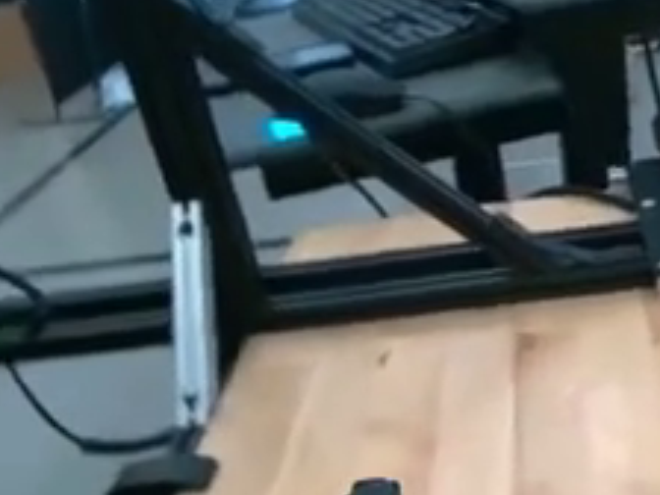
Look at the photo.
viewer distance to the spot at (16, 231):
372.8 cm
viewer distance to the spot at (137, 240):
340.3 cm
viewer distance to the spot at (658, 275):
63.2 cm
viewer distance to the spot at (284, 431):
60.7 cm
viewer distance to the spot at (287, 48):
122.5 cm
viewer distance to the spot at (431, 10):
113.3 cm
